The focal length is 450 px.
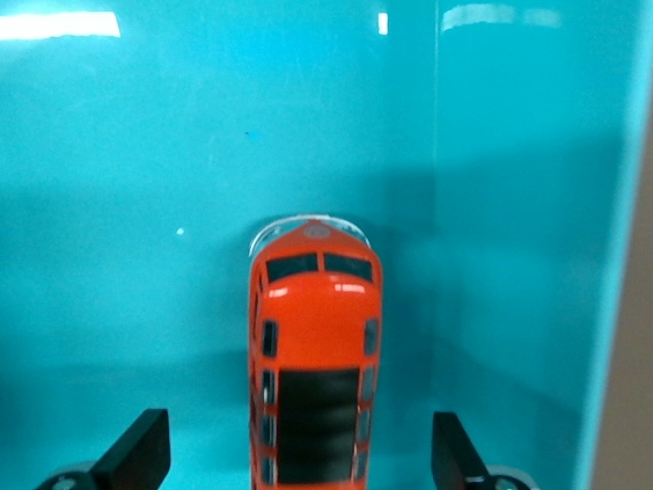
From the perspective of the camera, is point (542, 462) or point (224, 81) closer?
point (542, 462)

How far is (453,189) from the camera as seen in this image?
17.9 centimetres

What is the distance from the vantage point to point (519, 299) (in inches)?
5.65

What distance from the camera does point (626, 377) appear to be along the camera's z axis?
0.240 metres

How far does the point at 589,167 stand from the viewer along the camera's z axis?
110 millimetres

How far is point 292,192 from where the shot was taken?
0.190m

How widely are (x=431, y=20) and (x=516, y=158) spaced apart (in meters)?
0.075

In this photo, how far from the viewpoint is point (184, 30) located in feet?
0.554

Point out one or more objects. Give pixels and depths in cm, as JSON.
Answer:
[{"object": "blue box", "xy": [100, 211], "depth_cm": 18.2}, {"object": "bus", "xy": [314, 384], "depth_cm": 15.4}]

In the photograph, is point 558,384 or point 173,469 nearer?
point 558,384

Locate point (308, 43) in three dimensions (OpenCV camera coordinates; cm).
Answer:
(-0.7, -7.8, 17.5)

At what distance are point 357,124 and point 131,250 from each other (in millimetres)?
107

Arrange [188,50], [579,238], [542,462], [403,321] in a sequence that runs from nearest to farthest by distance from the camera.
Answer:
[579,238], [542,462], [188,50], [403,321]

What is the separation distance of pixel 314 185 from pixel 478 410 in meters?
0.114

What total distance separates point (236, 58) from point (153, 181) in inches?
2.30

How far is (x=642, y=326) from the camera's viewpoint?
232 millimetres

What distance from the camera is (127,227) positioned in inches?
7.29

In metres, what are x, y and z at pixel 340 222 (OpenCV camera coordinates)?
(0.006, -0.009, 0.188)
